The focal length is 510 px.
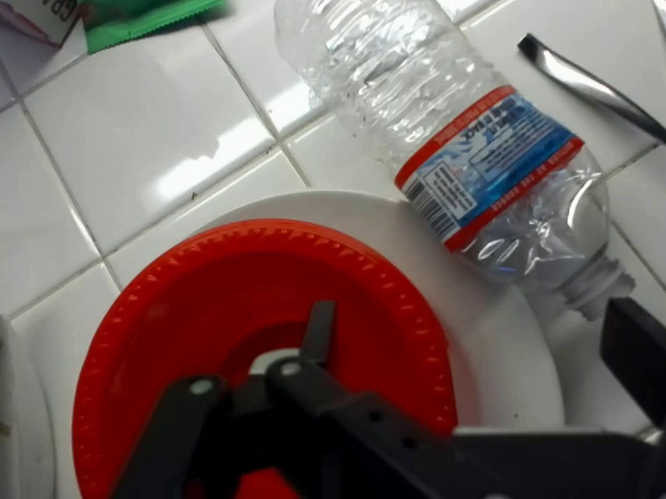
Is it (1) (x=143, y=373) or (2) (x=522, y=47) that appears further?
(2) (x=522, y=47)

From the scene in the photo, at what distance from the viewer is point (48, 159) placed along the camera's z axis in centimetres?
30.1

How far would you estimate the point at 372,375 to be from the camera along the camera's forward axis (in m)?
0.21

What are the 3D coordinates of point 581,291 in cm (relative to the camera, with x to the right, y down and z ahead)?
(9.7, 1.6, 19.2)

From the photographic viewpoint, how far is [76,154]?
29.7cm

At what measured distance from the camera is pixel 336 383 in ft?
0.36

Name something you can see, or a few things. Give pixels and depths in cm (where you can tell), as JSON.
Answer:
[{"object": "clear plastic bottle", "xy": [492, 167]}, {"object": "red bowl", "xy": [207, 277], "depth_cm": 21.0}, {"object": "white plate", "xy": [512, 361], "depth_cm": 21.4}]

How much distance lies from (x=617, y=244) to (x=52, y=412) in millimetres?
288

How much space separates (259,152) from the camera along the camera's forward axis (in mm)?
276

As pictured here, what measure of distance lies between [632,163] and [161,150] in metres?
0.24

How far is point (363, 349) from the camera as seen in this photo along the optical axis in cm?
21.4

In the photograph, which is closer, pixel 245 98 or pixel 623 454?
pixel 623 454

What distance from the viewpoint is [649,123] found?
0.744ft

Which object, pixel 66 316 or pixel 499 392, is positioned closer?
pixel 499 392

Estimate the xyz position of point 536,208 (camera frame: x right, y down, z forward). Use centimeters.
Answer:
(8.1, -1.6, 19.6)

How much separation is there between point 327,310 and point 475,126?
0.320ft

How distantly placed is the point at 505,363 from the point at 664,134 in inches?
5.12

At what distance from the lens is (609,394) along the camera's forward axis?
21.6 cm
